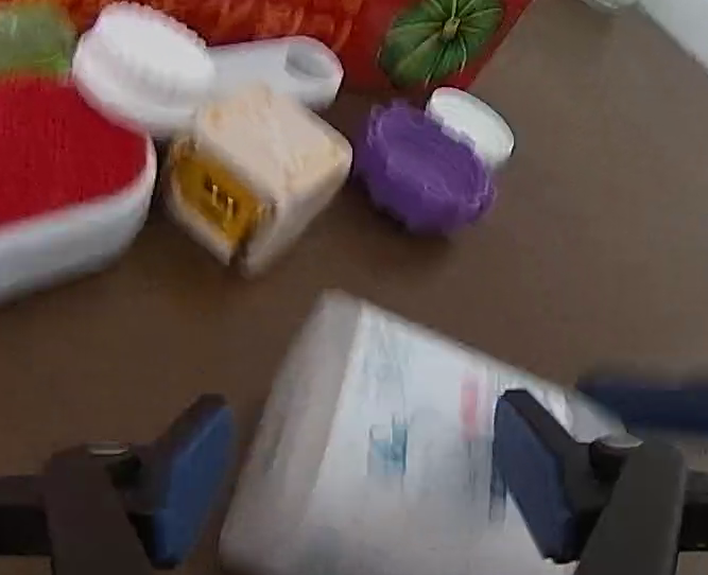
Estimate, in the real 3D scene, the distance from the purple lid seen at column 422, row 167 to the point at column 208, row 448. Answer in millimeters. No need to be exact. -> roughly 178 mm
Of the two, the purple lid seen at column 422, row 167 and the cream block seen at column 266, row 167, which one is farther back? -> the purple lid
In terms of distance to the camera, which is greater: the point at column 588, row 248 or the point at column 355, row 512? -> the point at column 588, row 248
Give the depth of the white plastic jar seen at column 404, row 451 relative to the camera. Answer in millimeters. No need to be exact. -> roughly 143 mm
